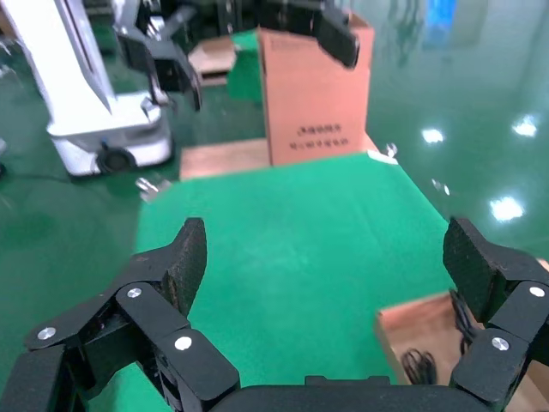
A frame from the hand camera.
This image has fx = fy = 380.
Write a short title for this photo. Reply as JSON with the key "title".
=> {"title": "Black gripper above a green work surface"}
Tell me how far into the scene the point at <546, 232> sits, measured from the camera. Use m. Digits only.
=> 1.37
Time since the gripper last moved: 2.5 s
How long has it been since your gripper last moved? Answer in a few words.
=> 2.5 seconds
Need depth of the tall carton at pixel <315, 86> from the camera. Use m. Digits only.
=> 1.31
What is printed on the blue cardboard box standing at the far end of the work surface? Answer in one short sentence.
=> The box is brown cardboard, not blue, and its dark printing is too blurry to read.
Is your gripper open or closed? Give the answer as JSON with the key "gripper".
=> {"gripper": "open"}
